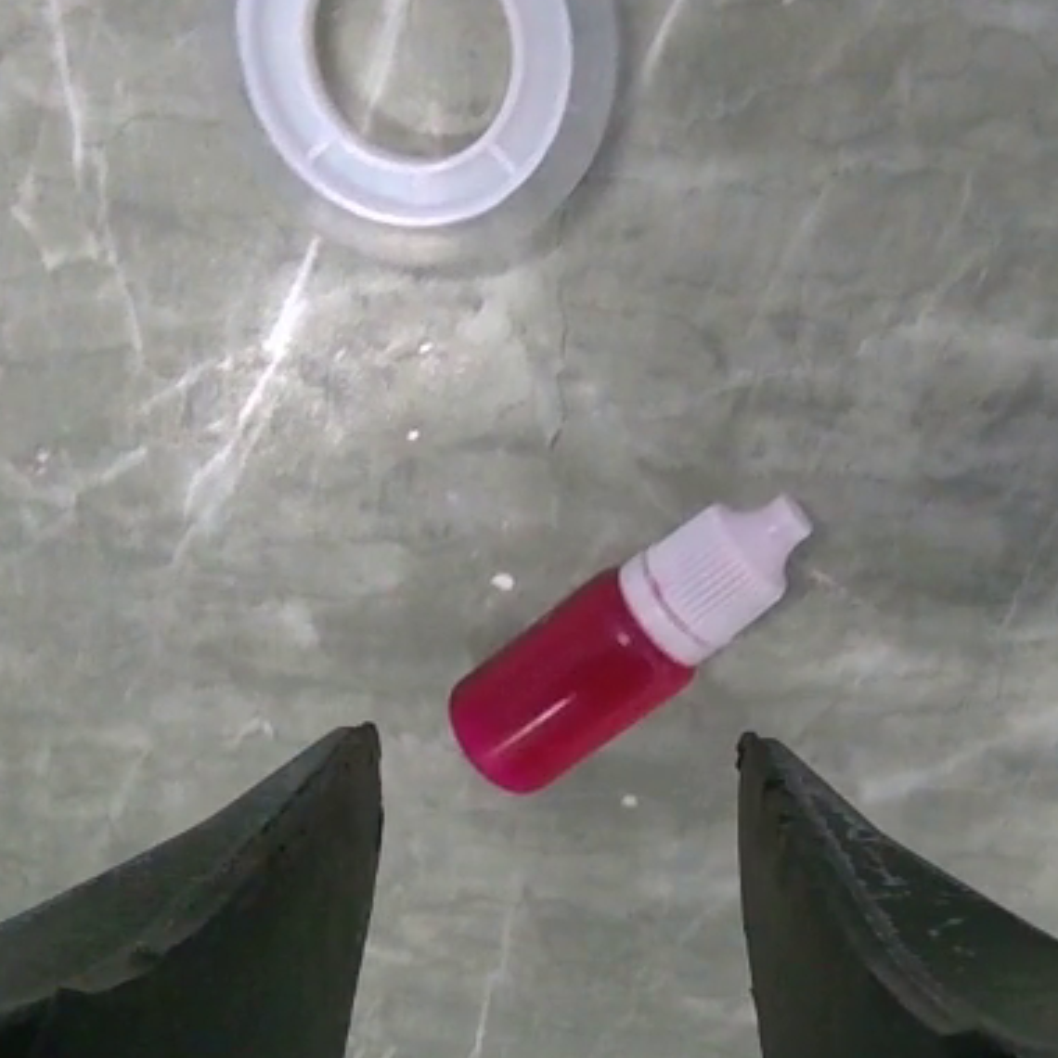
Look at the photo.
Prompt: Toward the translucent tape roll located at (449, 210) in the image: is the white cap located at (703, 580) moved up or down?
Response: up

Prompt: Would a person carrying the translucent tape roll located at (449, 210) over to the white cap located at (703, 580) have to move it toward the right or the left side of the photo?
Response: right

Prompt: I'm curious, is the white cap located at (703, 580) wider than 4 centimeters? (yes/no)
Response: no

